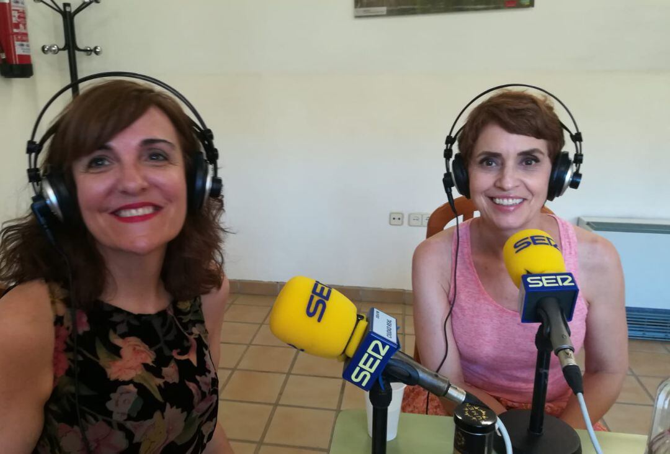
estimated depth of the yellow foam mic cover @ (312, 318): 24 inches.
the black headphones on woman with short hair @ (559, 166) camera range: 36 inches.
the white plastic cup @ (391, 411) farther than the surface at (390, 348) by: 6 inches.
the headphone ear cup @ (198, 182) distance to camera: 32 inches.
the surface at (196, 186) distance from lens: 32 inches.
measured distance the white plastic cup @ (391, 411) to the yellow foam mic cover @ (312, 318): 7 inches.
